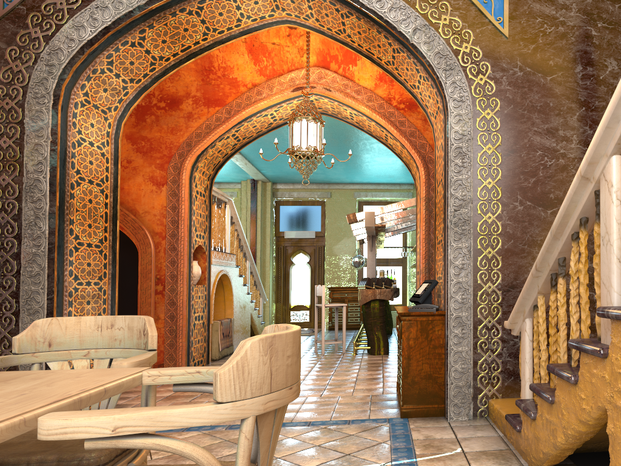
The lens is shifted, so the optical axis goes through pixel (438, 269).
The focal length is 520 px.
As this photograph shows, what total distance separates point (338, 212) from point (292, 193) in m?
1.48

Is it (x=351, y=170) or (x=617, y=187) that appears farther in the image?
(x=351, y=170)

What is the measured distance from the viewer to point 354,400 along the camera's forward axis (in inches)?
232

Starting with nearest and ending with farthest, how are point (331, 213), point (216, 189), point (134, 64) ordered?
point (134, 64) < point (216, 189) < point (331, 213)

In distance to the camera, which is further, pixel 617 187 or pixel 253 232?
pixel 253 232

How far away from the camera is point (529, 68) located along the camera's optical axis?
17.1 feet

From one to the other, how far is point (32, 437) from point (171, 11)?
14.3 feet

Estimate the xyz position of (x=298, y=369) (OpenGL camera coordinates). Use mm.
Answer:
(-423, -310, -1616)

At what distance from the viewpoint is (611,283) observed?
2.50 metres

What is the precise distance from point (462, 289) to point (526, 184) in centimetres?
123

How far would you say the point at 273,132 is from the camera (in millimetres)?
10497

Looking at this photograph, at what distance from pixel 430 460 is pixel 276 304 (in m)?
12.8

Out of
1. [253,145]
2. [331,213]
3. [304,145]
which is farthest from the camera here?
[331,213]

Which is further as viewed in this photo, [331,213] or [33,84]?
[331,213]

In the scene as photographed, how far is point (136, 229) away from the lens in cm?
777

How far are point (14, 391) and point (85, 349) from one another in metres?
1.15

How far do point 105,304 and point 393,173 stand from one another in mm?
9722

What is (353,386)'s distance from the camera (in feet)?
21.9

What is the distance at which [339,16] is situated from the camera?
17.9 feet

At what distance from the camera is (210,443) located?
432 cm

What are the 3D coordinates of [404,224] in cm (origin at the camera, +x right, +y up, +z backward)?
(-79, 114, -1298)

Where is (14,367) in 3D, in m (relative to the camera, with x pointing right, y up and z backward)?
(-3.76, -0.87, -4.63)

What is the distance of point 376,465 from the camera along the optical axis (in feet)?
12.3
